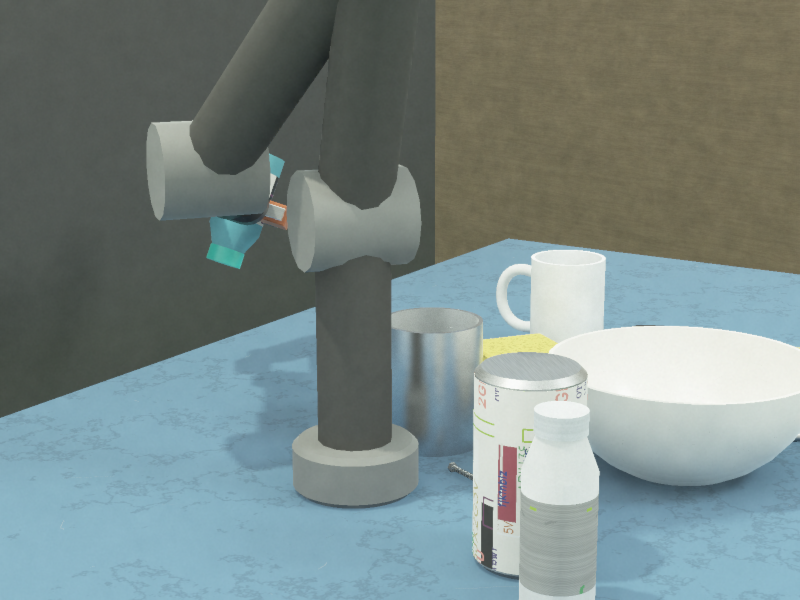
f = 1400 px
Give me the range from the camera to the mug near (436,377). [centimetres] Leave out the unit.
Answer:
100.1
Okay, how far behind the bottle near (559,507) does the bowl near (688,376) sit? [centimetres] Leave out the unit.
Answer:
31.4
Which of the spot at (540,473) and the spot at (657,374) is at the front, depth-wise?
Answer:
spot at (540,473)
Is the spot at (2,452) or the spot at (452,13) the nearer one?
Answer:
spot at (2,452)
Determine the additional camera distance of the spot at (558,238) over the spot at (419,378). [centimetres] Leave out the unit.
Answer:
363.3
